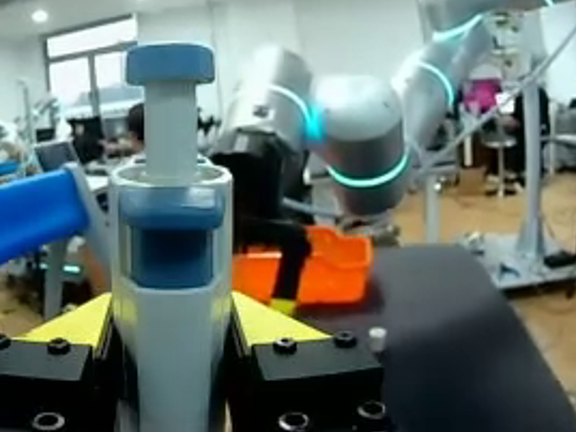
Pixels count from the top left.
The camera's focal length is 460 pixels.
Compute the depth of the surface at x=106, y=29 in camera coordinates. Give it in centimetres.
Somewhere near 505.6 centimetres.
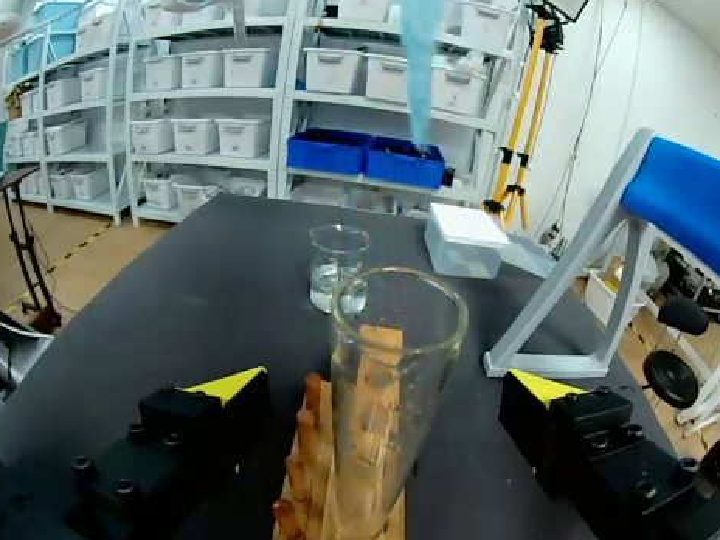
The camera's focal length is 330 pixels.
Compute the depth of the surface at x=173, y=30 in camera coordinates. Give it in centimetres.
Somewhere near 133.1 centimetres.
